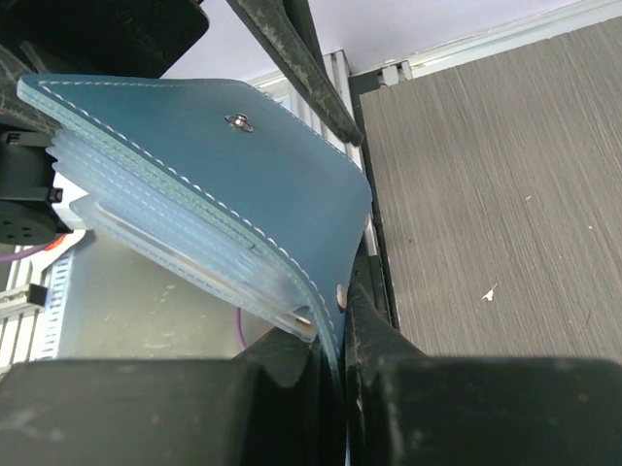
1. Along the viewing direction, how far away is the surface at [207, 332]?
20.9 inches
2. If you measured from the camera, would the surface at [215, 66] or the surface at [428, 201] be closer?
The surface at [428, 201]
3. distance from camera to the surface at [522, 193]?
18.0 inches
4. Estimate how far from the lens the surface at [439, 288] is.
17.7 inches
